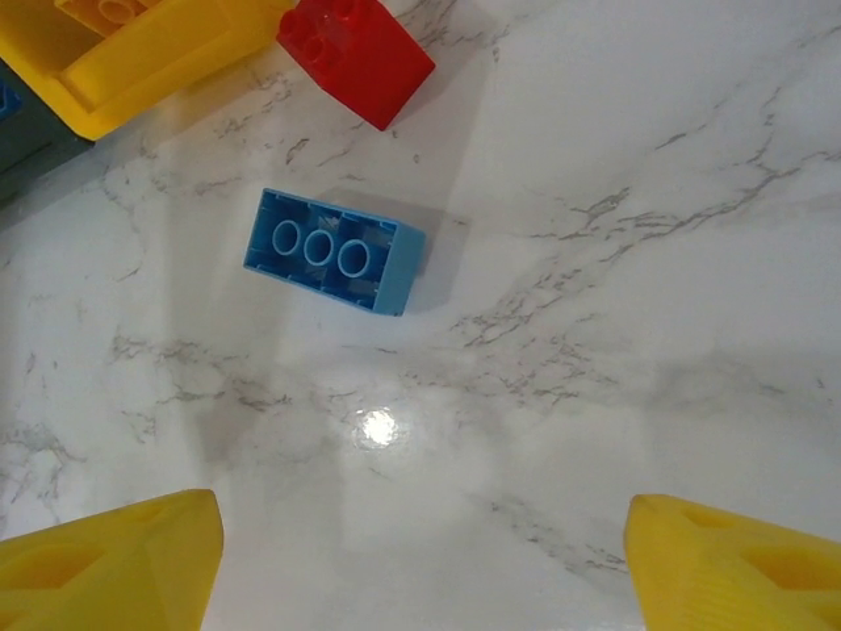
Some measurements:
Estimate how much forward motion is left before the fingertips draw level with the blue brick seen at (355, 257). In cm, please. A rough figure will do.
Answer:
about 11 cm
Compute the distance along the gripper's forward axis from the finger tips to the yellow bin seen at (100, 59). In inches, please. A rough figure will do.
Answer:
about 7 in
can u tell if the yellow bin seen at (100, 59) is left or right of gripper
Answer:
left
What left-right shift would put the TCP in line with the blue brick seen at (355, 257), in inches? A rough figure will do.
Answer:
left by 1 in
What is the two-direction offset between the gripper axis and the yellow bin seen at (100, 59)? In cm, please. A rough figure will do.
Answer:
left by 14 cm and up by 8 cm
